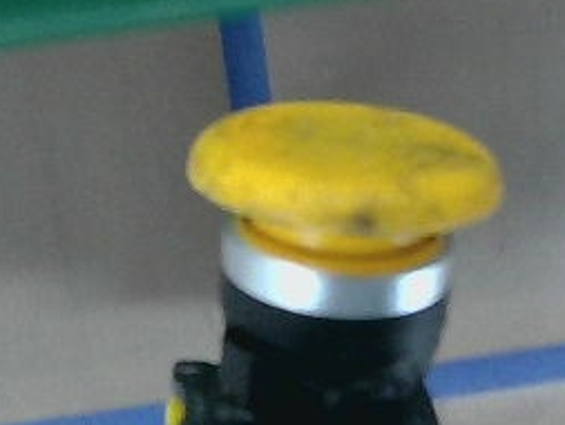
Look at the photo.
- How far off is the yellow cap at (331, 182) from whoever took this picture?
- Depth: 14.4 centimetres.
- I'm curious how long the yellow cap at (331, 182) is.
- It measures roughly 4.6 centimetres.
